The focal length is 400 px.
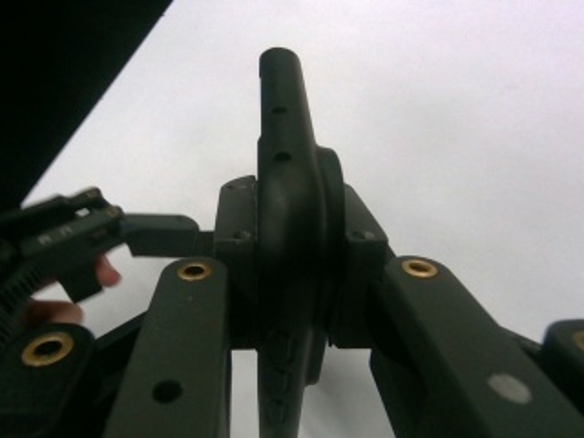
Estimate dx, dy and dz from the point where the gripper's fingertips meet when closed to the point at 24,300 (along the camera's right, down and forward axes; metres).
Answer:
(-0.121, 0.031, 0.058)

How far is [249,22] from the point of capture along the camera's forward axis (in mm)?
384

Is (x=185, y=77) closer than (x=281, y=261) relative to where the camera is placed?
No

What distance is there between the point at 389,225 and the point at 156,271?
0.599 ft

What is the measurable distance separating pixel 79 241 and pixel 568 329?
185 millimetres

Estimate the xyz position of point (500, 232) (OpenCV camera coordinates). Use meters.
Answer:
(0.107, 0.007, 0.214)

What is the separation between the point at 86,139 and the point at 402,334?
1.520 ft

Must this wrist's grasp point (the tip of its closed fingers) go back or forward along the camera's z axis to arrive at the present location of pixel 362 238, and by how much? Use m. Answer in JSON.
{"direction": "back", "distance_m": 0.033}

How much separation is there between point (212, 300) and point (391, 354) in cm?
3.4

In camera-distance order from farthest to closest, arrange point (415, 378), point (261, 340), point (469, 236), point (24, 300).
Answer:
point (469, 236) → point (24, 300) → point (261, 340) → point (415, 378)

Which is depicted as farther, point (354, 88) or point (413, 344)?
point (354, 88)

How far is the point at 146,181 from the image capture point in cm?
35.7

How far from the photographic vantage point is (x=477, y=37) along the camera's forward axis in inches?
10.53

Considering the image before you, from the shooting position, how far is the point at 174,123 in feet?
1.223

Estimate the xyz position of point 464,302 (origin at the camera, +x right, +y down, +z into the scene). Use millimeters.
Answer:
(29, 14, 69)

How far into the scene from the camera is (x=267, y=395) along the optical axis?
0.312ft

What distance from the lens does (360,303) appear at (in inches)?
3.31

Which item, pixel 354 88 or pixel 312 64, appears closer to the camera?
pixel 354 88

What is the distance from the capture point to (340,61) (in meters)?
0.312

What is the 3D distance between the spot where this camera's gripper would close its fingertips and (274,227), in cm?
4.1

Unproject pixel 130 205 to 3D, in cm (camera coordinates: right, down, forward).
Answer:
(-14.9, -1.3, 35.4)

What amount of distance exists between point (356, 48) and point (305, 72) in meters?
0.043

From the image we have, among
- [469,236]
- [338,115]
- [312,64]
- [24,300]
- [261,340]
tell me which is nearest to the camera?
[261,340]

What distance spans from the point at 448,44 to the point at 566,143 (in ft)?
0.338

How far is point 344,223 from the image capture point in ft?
0.271

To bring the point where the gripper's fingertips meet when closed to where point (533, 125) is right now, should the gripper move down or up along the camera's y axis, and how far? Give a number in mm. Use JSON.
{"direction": "up", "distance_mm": 58}

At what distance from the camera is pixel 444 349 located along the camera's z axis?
0.188 ft
